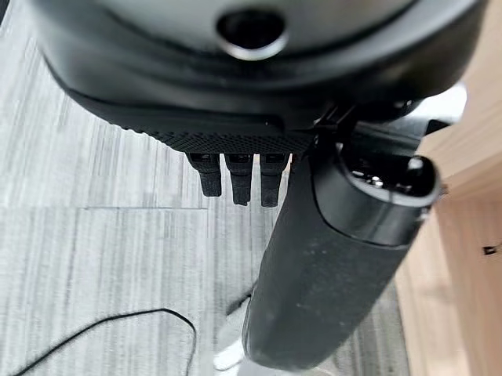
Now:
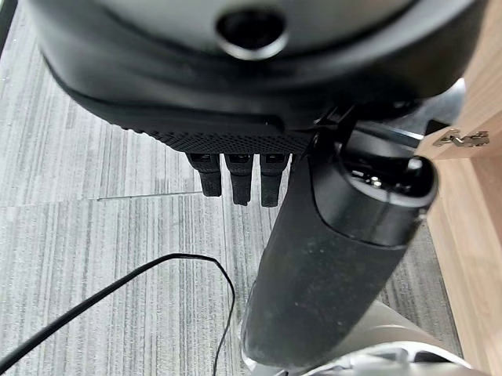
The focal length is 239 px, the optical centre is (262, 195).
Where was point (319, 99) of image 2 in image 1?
on the gripper
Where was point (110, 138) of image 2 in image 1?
[101, 146]
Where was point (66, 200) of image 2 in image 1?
[53, 205]
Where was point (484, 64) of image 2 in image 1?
[448, 138]
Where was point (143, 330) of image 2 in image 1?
[123, 339]
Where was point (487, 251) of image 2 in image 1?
[438, 287]
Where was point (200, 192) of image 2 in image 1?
[187, 208]
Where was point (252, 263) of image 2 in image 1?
[232, 281]
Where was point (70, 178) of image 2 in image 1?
[59, 184]
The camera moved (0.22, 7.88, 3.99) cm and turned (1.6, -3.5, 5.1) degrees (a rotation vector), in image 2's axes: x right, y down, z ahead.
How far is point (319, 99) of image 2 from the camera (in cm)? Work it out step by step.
Same point in image 1: it moves with the camera, so can't triangulate
Depth ≈ 5.2 cm
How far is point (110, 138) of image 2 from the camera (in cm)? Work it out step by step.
Same point in image 1: (101, 146)
Lens distortion: small
Without the rotation = (101, 146) rotated by (-1.6, 3.5, -5.1) degrees = (119, 168)
Shift in y = 168 - 138 = 30 px
Pixels from centre = 168 - 195 = -27 px
Depth = (focal length * move down - pixels from centre * move ahead) / shift = (239 * 7.88 - (-27) * 3.99) / 30 = (1883.32 - (-107.73)) / 30 = 1991.05 / 30 = 66.4 cm
